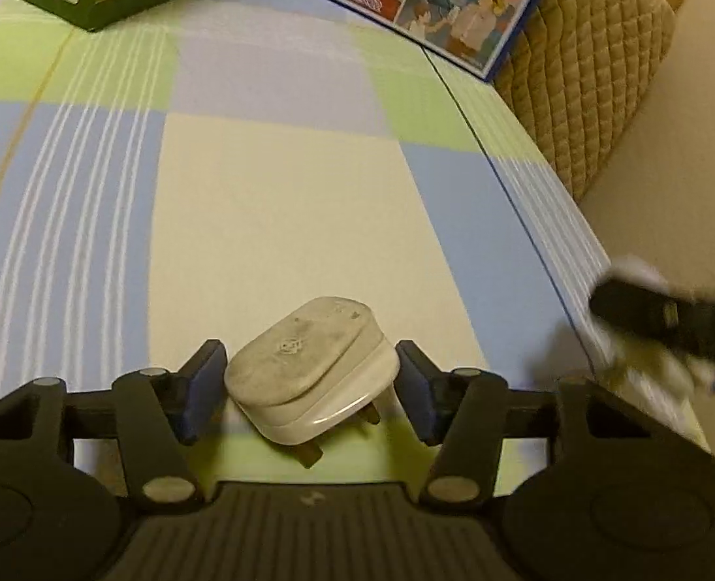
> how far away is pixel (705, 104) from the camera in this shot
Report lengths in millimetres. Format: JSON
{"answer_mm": 592}
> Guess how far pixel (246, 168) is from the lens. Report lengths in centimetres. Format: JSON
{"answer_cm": 23.3}
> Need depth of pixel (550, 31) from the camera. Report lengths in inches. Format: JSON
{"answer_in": 19.6}
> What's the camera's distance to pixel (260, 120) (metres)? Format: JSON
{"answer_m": 0.259}
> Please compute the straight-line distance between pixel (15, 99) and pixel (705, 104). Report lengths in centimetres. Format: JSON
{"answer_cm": 86.3}
